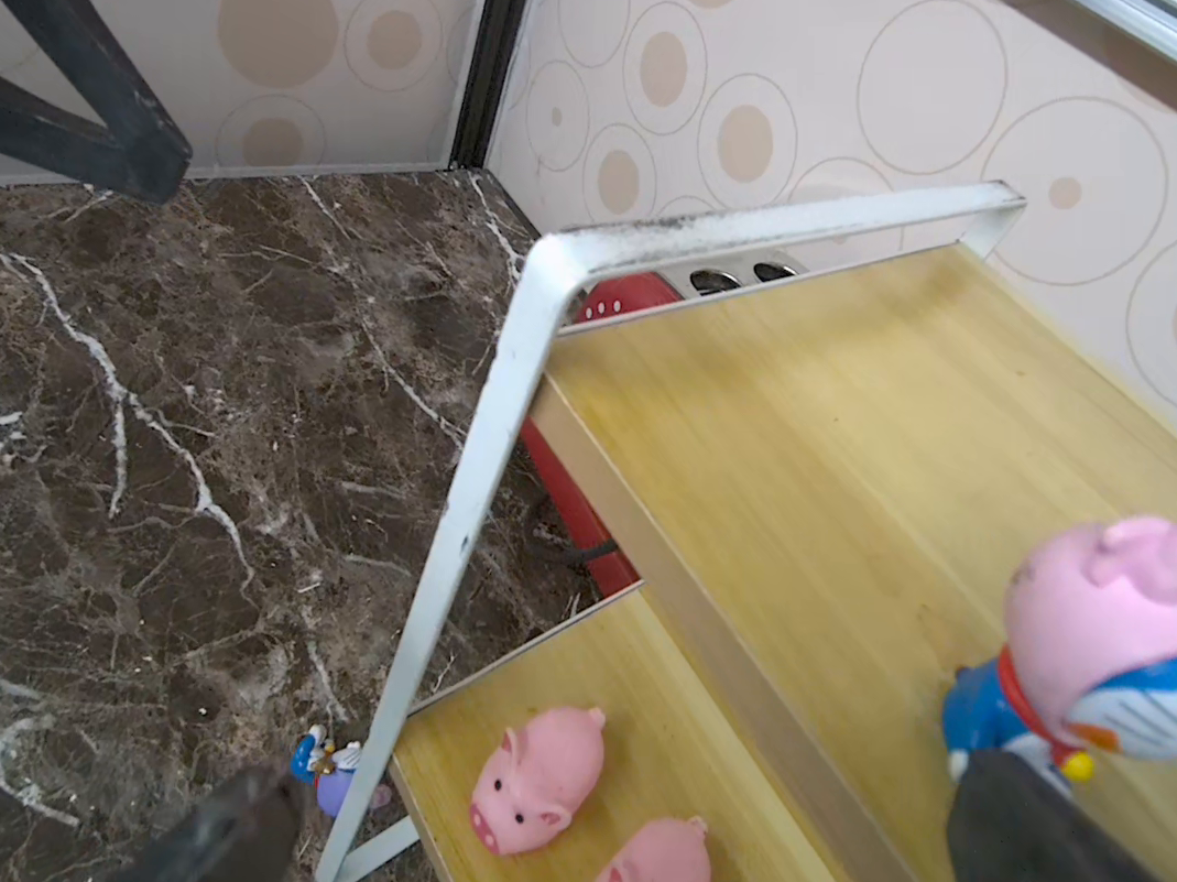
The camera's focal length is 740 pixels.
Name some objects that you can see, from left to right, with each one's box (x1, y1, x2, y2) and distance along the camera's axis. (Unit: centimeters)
1. blue cartoon figurine: [291, 725, 392, 817], 35.5 cm
2. pink pig toy: [469, 707, 606, 856], 23.6 cm

